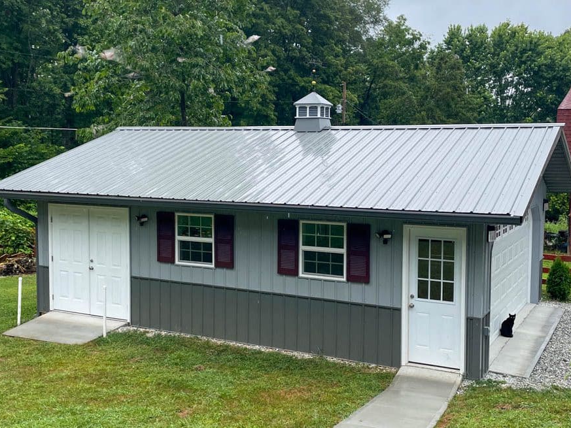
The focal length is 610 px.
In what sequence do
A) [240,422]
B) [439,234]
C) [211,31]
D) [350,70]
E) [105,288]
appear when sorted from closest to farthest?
[240,422], [439,234], [105,288], [211,31], [350,70]

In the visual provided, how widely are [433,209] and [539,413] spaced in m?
2.69

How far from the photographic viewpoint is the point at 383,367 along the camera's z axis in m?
8.86

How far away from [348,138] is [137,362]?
5.40 meters

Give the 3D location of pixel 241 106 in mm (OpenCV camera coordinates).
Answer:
(-2421, -5931, 33834)

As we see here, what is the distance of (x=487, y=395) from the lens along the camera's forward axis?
7.61 meters

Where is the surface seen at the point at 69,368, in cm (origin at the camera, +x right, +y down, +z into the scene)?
(-309, 221, 878)

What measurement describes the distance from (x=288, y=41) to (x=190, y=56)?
629 inches

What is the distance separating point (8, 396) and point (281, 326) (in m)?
3.97

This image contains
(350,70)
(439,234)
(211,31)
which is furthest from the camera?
(350,70)

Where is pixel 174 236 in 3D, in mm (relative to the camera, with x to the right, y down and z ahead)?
(-1903, 381, 10500)

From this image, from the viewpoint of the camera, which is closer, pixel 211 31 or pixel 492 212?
pixel 492 212

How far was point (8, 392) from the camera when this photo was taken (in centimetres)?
781

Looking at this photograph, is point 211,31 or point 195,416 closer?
point 195,416

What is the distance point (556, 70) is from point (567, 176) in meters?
30.7

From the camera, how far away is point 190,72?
2216 cm

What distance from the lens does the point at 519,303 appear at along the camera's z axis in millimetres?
11906

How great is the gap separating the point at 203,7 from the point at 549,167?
15634 mm

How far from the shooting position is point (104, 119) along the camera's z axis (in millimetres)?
24158

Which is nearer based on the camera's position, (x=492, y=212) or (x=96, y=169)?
(x=492, y=212)

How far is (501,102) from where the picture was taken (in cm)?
4188

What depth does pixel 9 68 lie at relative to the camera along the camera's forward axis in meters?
32.0

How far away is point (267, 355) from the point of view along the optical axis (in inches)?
371
